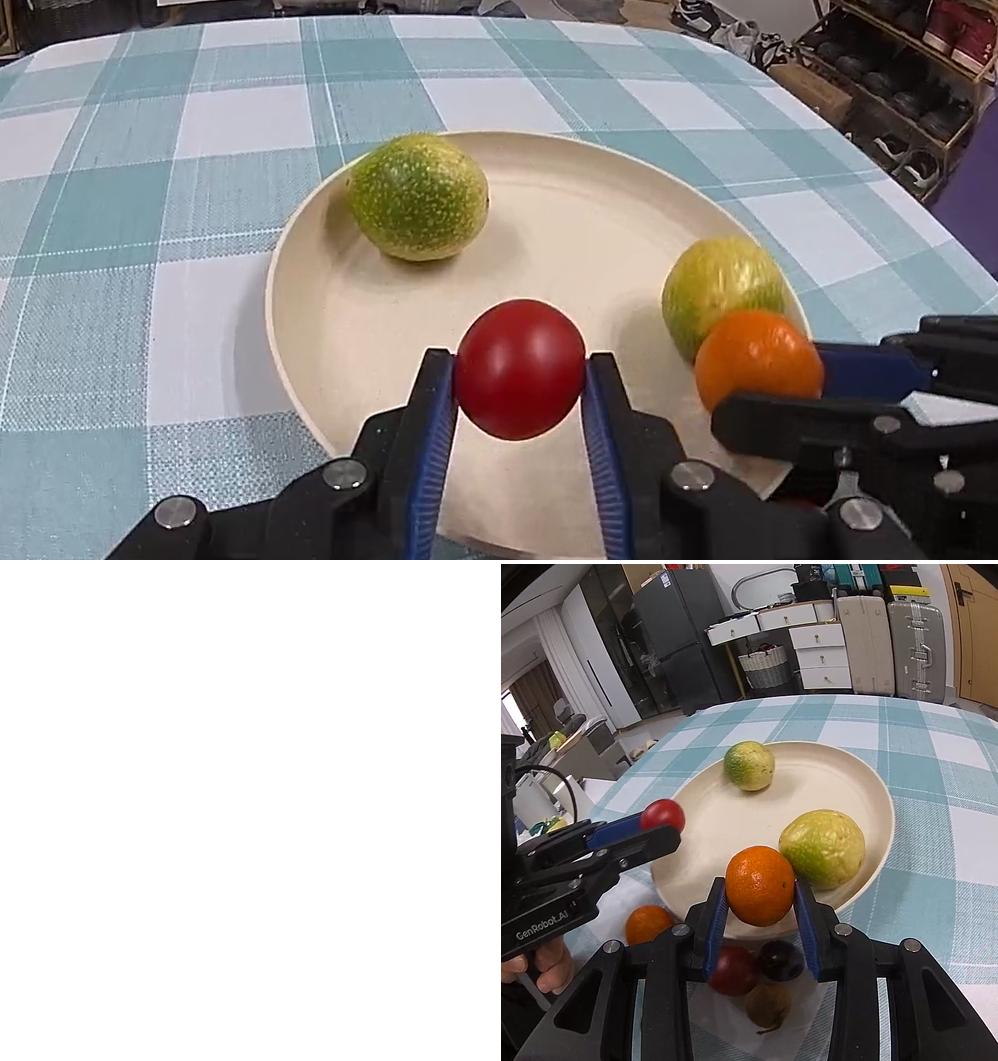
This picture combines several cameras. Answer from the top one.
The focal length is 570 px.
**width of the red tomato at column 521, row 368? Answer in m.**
0.027

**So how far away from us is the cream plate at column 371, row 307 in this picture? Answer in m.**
0.240

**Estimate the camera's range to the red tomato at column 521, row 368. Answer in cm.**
11.1

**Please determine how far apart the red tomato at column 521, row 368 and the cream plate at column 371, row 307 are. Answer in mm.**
145

